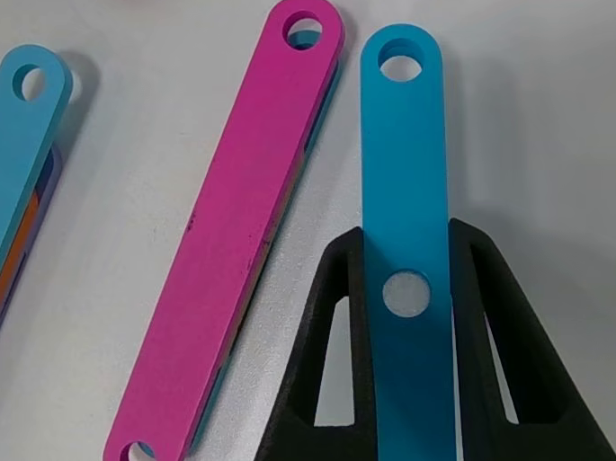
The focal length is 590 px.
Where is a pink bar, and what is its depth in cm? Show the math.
Location: (254, 170)
Opposite edges: (185, 231), (263, 261)
Apparent size = √((263 − 185)² + (261 − 231)²) = 84 px
True size ≈ 2.1 cm
Distance from the camera = focal length × true size ÷ apparent size = 590 × 2.1 ÷ 84 = 14.8 cm
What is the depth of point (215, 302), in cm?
14.1
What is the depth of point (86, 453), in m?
0.156
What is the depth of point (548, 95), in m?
0.142
